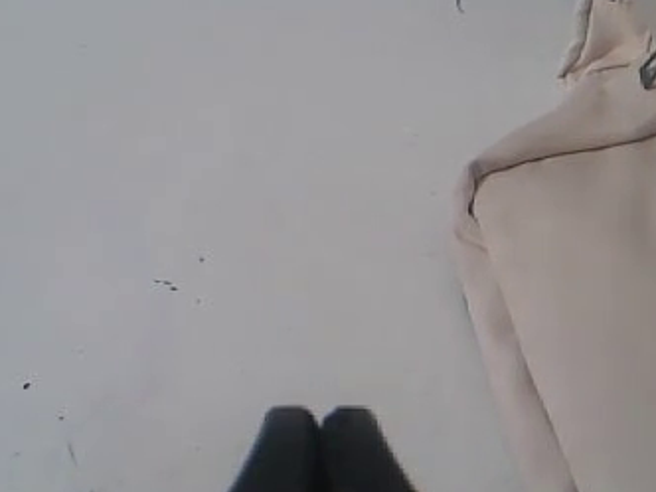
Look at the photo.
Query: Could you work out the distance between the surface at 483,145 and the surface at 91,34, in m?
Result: 0.185
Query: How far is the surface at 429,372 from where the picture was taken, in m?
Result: 0.299
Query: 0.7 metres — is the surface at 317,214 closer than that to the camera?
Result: yes
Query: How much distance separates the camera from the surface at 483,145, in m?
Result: 0.383
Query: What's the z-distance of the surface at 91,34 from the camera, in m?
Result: 0.437
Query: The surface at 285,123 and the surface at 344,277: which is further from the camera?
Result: surface at 285,123
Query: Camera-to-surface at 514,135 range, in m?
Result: 0.346
